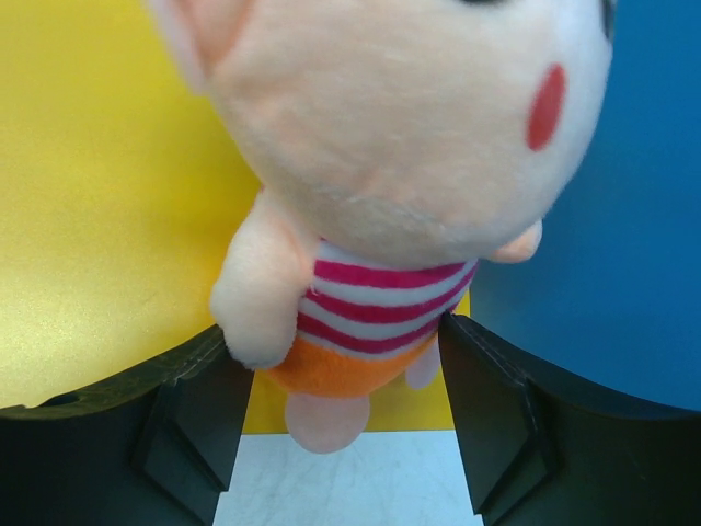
Which is more close to camera, pixel 388,404 or pixel 309,32?
Pixel 309,32

Pixel 609,391 is how far from the camera (inches)? Roughly is fine.
3 inches

How far are pixel 388,404 and pixel 633,364 from each other (inches)? Roughly is fine.
4 inches

Who's farther from the camera here, pixel 526,114 or pixel 691,232?
Pixel 691,232

I'm checking: pixel 533,102 further than 6.7 inches from the camera? (yes/no)
No

What's the length of the vector from pixel 609,391 to pixel 691,232 (inches)? Roughly is fine.
4 inches

Would you say pixel 633,364 sits under 4 inches away from the camera? (yes/no)
No

